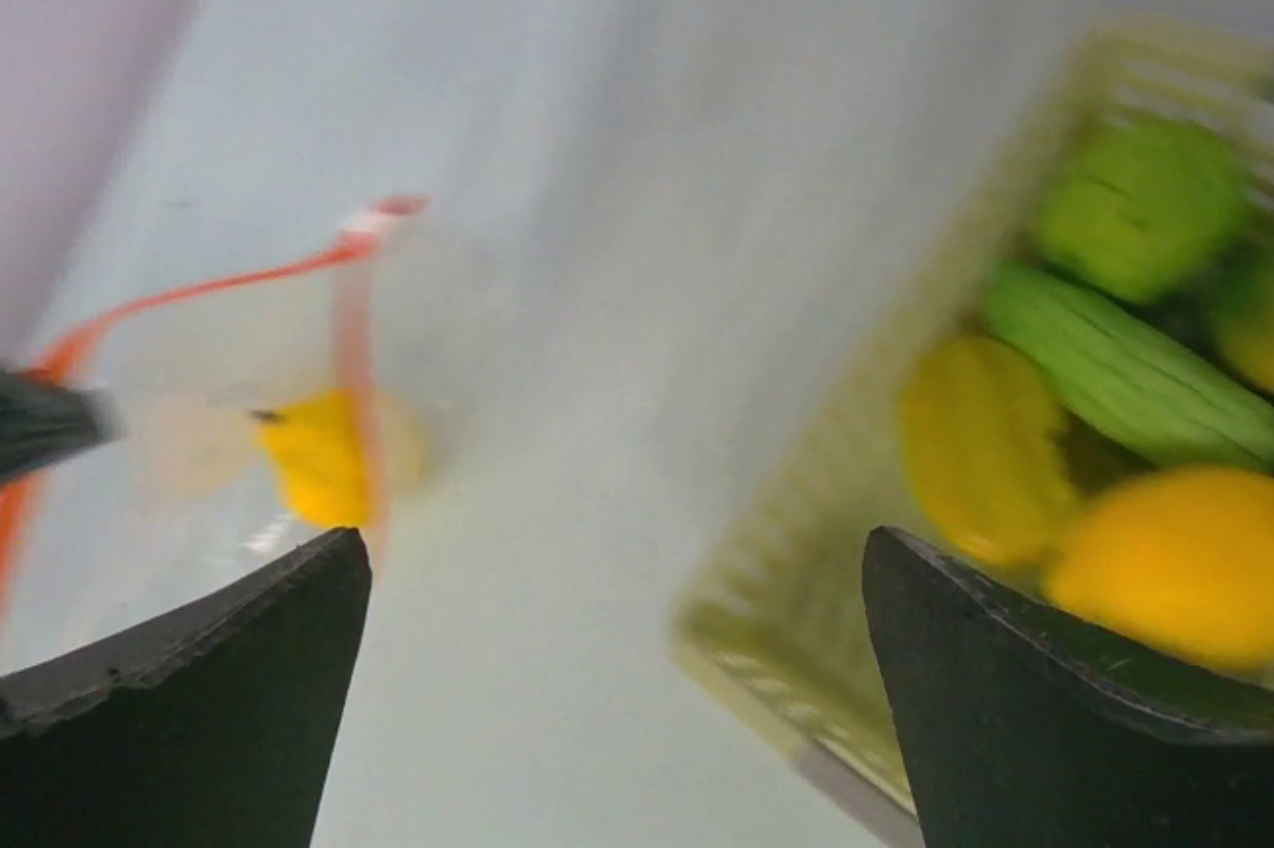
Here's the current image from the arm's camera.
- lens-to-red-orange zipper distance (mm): 576
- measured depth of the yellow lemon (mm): 271
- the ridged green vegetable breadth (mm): 43
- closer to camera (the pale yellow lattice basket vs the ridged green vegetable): ridged green vegetable
